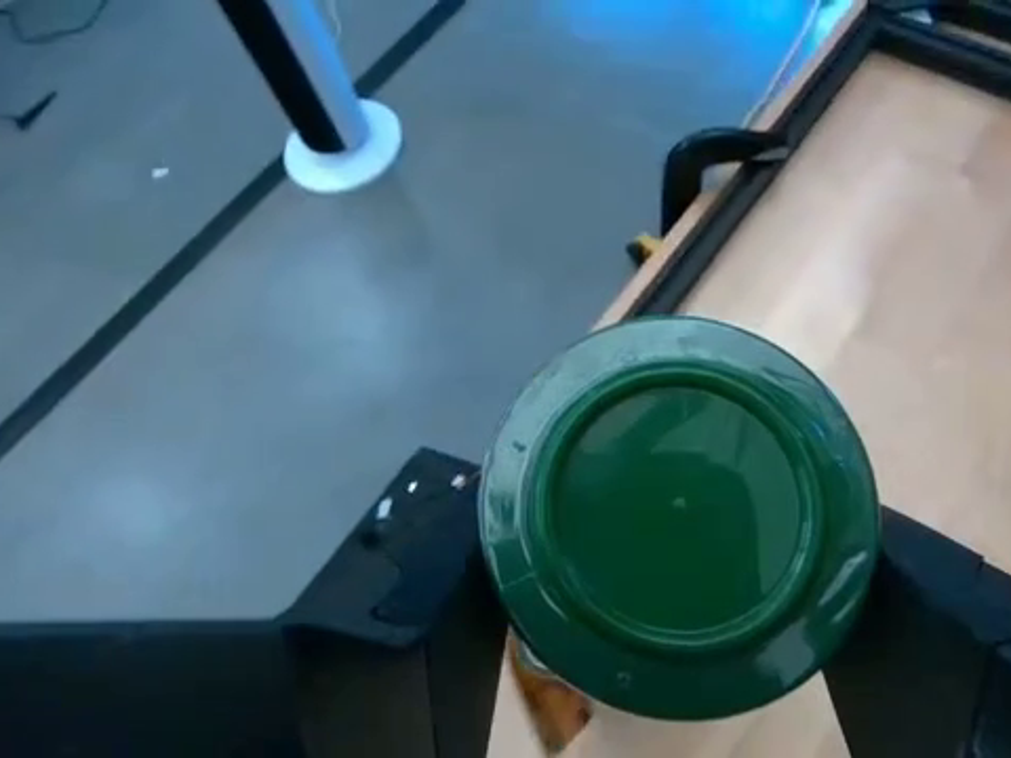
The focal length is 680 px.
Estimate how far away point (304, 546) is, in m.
1.280
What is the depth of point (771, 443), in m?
0.072
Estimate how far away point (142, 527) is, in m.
1.325
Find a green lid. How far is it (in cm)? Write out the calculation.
Location: (679, 512)
Edge pixels: (596, 698), (764, 342)
Apparent size = sqrt((764 - 596)^2 + (698 - 342)^2) = 394 px
Actual size: about 4.2 cm
Depth = focal length * actual size / apparent size = 680 * 4.2 / 394 = 7.2 cm
